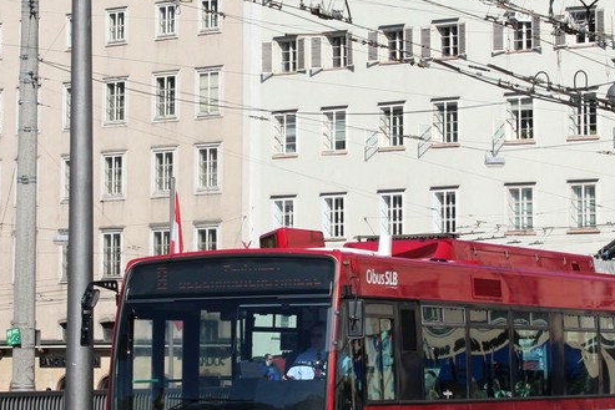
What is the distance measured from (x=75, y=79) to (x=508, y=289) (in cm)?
538

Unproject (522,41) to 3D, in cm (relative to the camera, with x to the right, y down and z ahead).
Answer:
(749, -571, 6052)

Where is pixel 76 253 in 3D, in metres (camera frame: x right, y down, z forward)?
(-2.41, 0.51, 18.24)

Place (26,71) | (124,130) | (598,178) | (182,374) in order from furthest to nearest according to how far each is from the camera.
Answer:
(124,130), (598,178), (26,71), (182,374)

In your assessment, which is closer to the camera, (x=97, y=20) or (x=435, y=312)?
(x=435, y=312)

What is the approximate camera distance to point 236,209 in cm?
6699

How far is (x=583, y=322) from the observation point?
70.3 ft

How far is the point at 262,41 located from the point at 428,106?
7684 millimetres

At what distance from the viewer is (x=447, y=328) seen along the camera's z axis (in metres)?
18.2

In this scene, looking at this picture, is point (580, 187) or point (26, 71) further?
point (580, 187)

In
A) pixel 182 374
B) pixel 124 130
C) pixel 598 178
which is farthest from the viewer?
pixel 124 130

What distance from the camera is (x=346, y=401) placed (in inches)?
631

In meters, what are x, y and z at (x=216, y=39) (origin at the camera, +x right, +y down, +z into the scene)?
(-3.53, -6.42, 67.34)

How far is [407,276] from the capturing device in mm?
17458

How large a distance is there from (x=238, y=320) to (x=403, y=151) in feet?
155

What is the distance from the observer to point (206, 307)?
16559 mm

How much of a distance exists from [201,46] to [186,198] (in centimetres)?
596

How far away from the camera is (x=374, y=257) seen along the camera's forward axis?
16883 millimetres

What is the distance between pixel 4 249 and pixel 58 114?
6.04m

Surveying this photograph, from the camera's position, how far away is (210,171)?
6773cm

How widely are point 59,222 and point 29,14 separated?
47.2 meters

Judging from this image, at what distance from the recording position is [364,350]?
1649cm

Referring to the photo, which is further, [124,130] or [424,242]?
[124,130]
